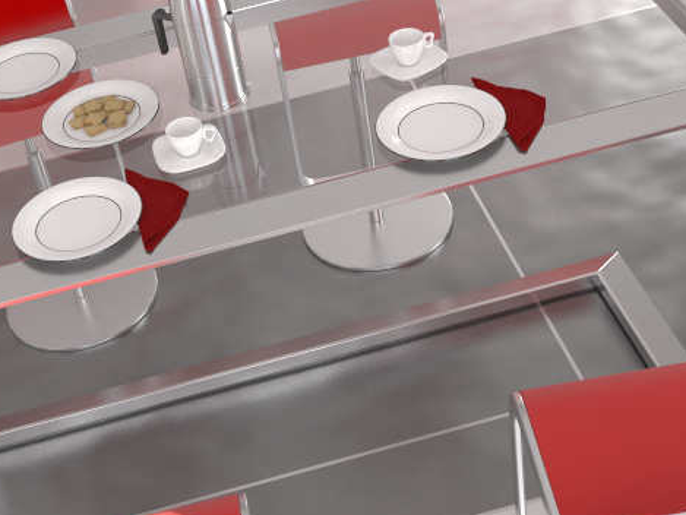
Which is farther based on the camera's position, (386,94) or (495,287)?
(495,287)

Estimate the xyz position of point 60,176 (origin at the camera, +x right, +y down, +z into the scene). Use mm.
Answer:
(-482, -139, 2195)

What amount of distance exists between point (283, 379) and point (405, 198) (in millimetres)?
1226

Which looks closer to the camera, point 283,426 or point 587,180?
point 283,426

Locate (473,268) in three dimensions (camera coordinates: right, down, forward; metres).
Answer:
(0.34, 0.03, 3.39)

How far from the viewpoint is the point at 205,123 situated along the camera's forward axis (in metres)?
2.26

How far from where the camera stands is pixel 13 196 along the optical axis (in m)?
2.17

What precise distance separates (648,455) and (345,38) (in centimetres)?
96

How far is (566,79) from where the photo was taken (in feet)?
7.29

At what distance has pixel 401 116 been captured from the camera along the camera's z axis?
2194mm

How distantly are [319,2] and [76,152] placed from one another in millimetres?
599

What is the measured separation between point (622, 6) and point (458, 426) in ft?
3.51

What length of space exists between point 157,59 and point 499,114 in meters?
0.70

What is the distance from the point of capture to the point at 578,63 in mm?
2254

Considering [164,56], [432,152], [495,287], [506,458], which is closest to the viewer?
[432,152]

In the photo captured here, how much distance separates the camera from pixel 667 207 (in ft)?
11.4

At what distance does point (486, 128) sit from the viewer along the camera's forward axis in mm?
2135

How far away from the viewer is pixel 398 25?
2428mm

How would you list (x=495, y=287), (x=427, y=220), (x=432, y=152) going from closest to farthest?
(x=432, y=152) < (x=495, y=287) < (x=427, y=220)

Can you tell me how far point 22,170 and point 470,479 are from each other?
4.04 feet

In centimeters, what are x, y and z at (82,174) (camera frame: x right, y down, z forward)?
(-44, -14, 219)

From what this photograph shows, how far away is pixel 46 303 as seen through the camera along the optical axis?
348 cm

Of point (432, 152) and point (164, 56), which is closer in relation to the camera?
point (432, 152)
